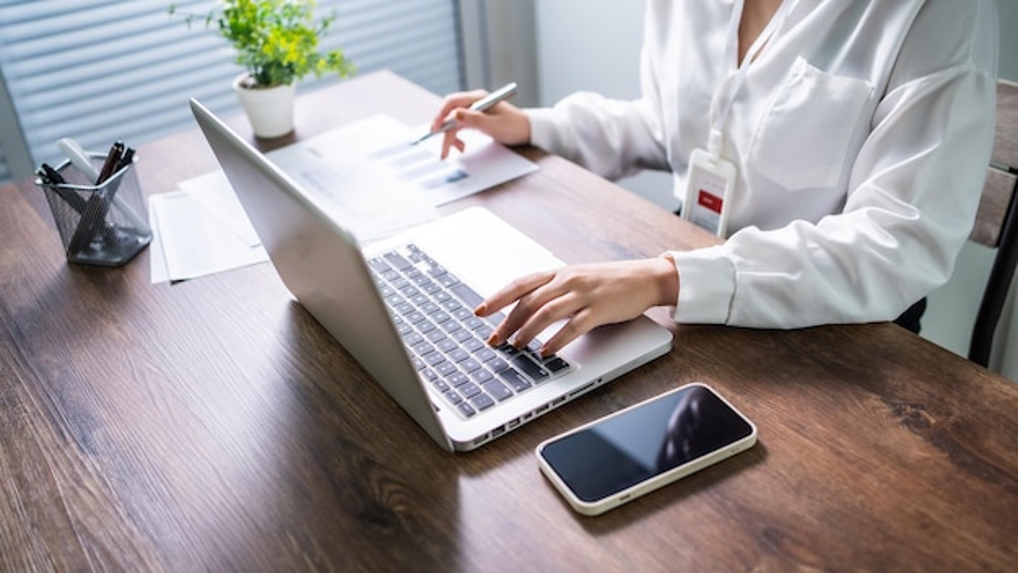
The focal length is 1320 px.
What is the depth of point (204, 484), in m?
0.90
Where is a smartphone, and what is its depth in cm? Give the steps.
Position in the image: (644, 448)
Endpoints: (548, 479), (743, 415)
Apparent size = √((743 - 548)² + (479 - 415)²) = 205 px
Real size ≈ 13.7 cm
Distance from the camera = focal length × real size / apparent size = 1320 × 13.7 / 205 = 88.2 cm
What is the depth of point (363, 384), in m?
0.97
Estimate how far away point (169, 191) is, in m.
1.28
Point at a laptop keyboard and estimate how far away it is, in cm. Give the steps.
Position in the image: (456, 334)
Endpoints: (374, 258), (519, 393)
Apparent size = √((519 - 374)² + (393 - 258)²) = 198 px
Real size ≈ 14.8 cm
Distance from the camera = focal length × real size / apparent size = 1320 × 14.8 / 198 = 98.7 cm
